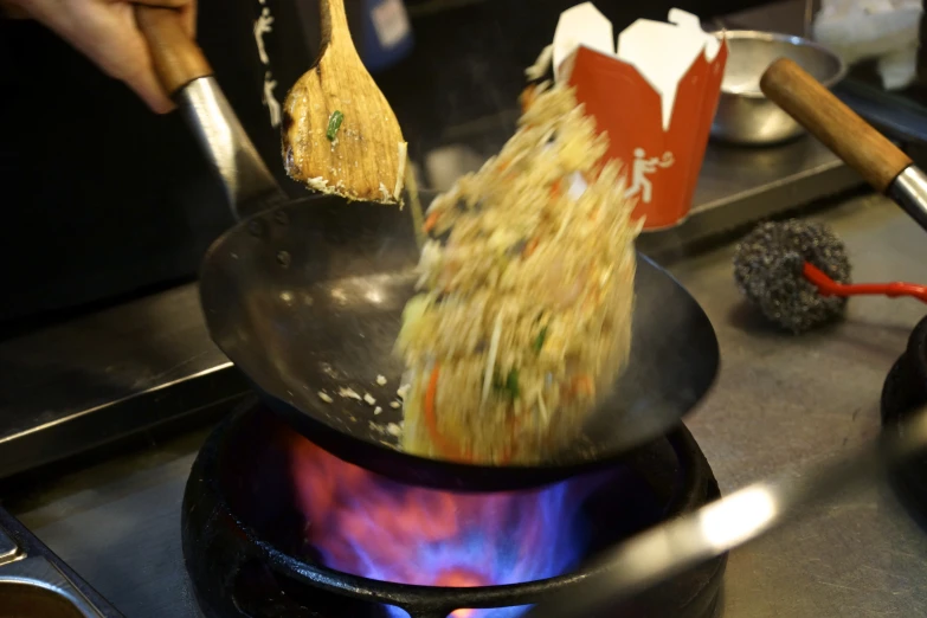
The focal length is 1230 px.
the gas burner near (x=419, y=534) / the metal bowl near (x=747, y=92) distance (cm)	60.9
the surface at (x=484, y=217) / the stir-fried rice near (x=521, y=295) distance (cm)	6.0
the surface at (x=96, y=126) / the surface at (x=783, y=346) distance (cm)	59.1
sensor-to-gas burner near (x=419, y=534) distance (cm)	80.7
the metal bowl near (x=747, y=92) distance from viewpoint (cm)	119.5
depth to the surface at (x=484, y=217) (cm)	77.4
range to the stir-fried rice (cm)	74.8
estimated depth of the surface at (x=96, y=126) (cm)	95.4
